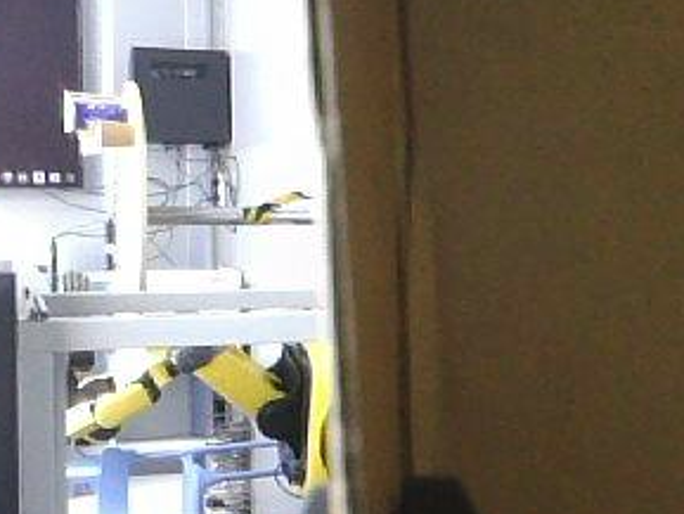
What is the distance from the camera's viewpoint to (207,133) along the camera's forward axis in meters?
5.992

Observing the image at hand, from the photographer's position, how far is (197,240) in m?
5.870

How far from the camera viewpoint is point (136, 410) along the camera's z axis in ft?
10.604

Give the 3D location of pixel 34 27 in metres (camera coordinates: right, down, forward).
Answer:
(-1.501, -1.125, 5.794)

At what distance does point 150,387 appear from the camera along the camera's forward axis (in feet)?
10.594

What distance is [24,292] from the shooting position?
1.670 meters

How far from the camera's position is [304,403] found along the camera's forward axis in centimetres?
354.5

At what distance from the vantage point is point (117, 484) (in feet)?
15.487

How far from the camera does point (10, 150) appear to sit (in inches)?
228.93

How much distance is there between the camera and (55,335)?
1.673 metres

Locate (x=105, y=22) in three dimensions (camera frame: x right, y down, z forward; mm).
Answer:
(-1178, -1171, 5890)
